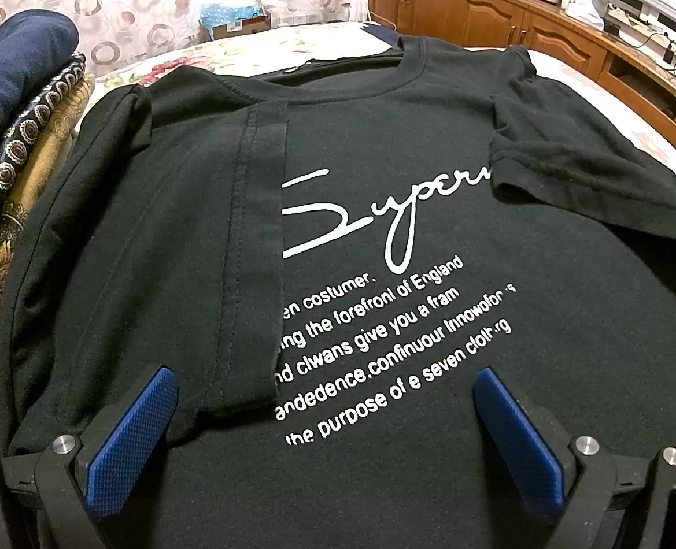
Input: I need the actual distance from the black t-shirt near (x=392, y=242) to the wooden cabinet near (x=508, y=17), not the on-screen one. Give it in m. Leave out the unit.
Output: 1.429
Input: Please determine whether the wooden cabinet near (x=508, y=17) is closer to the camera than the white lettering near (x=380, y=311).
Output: No
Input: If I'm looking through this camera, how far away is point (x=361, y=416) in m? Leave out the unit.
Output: 0.102
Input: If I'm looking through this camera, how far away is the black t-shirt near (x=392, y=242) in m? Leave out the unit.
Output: 0.140
